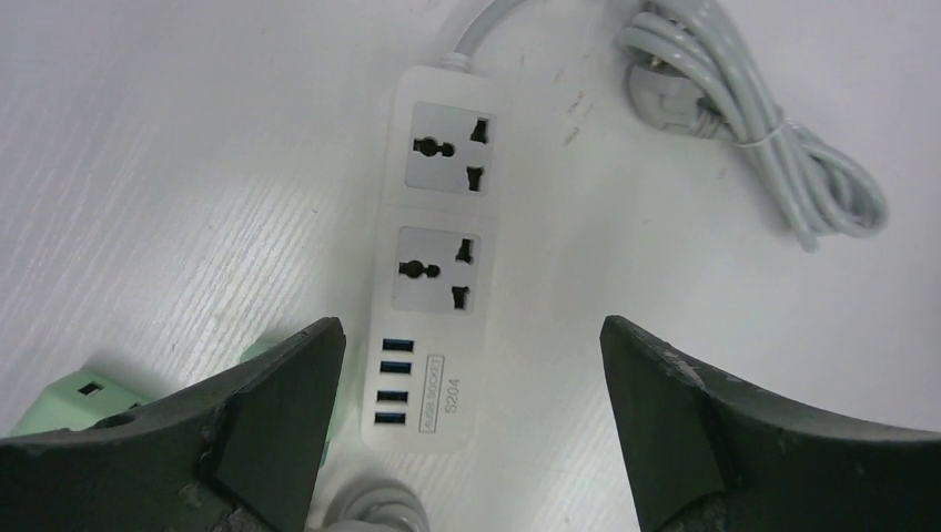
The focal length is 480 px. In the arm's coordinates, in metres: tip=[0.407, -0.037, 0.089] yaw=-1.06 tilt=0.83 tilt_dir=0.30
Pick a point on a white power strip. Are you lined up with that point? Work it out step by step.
White power strip: at (436, 238)
Going straight down, the gripper lands at: (445, 304)
Gap right in the image ≈ -0.003 m
Gap up in the image ≈ 0.027 m
Image right, in the arm's axes = (cos(yaw), sin(yaw)) = (cos(-1.06), sin(-1.06)) = (0.489, -0.872)
Image up, in the arm's axes = (-sin(yaw), cos(yaw)) = (0.872, 0.489)
Move = gap right × image right + gap up × image up = -0.003 × (0.489, -0.872) + 0.027 × (0.872, 0.489) = (0.022, 0.016) m
New position = tip + move = (0.407, -0.037) + (0.022, 0.016) = (0.429, -0.021) m
Distance to move = √(0.022² + 0.016²) = 0.027 m
Lined up (within 0.02 m)? 0.027 ≥ 0.02, so no
